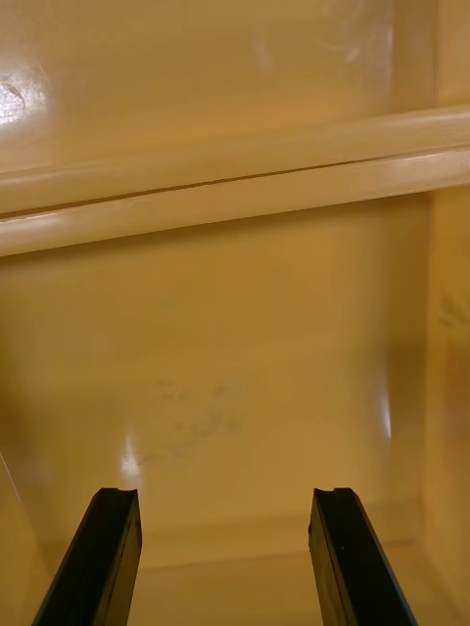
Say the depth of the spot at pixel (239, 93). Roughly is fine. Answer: 0.20 metres.
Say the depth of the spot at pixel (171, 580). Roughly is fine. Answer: 0.30 metres.
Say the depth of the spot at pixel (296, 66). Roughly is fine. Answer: 0.20 metres.
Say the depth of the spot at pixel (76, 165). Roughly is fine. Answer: 0.15 metres.
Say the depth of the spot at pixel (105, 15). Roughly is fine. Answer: 0.19 metres.
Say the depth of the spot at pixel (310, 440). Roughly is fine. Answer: 0.27 metres.
